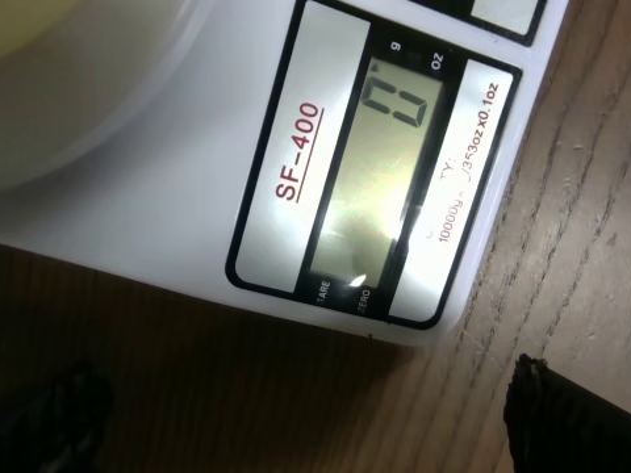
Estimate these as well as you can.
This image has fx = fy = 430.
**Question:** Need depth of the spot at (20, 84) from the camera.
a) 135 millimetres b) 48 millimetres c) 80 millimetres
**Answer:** c)

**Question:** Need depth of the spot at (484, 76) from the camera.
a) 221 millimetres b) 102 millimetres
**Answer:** b)

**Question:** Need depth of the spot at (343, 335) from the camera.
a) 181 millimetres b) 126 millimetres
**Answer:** b)

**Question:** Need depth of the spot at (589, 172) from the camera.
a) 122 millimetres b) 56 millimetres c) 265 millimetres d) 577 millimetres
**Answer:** a)

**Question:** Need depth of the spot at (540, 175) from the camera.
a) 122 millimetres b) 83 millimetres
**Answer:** a)

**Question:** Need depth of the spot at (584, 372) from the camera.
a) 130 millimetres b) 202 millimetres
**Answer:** a)

